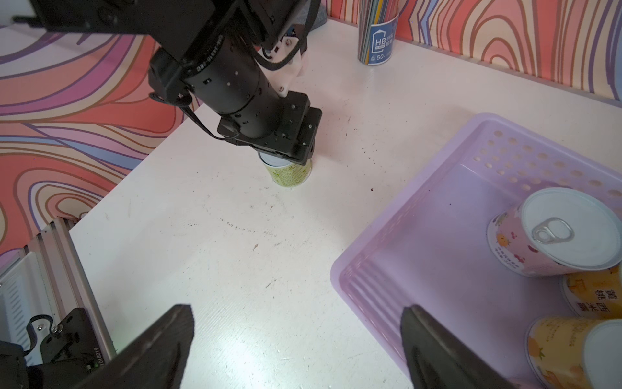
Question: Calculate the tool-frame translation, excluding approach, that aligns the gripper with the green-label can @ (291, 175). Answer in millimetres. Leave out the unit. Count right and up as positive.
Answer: [-17, -36]

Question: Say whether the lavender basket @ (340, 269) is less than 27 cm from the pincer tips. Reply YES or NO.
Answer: YES

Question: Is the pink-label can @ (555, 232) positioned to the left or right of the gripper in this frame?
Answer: right

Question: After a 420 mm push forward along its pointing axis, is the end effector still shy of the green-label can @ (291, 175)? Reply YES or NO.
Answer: NO

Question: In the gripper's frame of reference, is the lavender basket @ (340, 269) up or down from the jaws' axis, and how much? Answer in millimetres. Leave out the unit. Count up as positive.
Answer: -71

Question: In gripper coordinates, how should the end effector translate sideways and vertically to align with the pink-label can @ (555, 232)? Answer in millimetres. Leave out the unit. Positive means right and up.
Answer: [245, -37]

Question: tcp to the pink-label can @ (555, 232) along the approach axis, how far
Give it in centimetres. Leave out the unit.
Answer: 11.2

